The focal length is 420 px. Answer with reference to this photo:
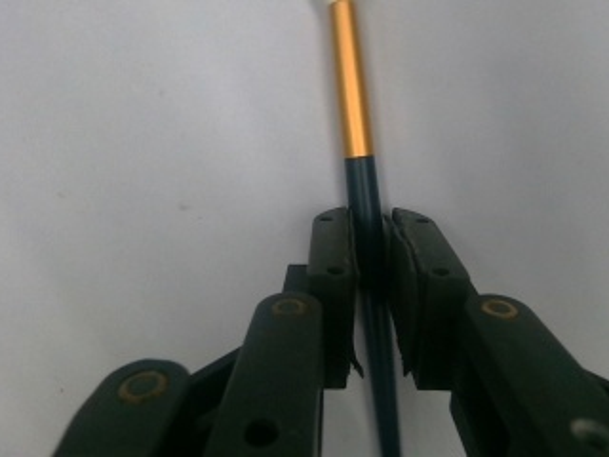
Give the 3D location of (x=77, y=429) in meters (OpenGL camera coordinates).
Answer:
(-0.027, -0.024, -0.051)

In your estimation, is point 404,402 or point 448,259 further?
point 404,402

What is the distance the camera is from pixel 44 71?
0.354ft

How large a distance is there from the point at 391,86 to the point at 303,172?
0.100 ft

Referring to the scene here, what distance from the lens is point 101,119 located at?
109 mm

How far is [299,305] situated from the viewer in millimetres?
70

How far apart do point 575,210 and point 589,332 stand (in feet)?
0.11

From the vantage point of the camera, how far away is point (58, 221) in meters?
0.11

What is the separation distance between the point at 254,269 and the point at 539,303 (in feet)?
0.25

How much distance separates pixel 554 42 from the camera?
96 millimetres

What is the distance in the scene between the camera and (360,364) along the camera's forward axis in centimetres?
9.8

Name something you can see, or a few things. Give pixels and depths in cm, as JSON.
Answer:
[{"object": "brush", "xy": [362, 191], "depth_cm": 9.5}]

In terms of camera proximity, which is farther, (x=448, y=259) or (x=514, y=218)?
(x=514, y=218)

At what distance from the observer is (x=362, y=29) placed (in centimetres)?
10.0

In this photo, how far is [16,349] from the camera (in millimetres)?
120

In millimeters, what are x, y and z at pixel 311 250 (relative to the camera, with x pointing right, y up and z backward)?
(1, -4, -81)

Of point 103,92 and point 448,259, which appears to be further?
point 103,92

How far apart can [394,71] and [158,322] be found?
9.1 centimetres
